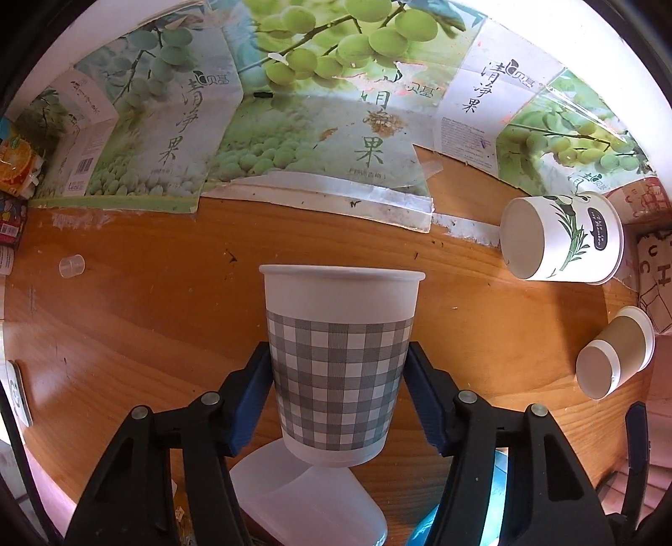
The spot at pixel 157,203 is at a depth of 146 millimeters.
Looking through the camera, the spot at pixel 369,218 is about 151 millimeters away.
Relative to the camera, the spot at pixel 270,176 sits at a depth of 150 millimeters.
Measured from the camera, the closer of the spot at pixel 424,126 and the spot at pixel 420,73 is the spot at pixel 420,73.
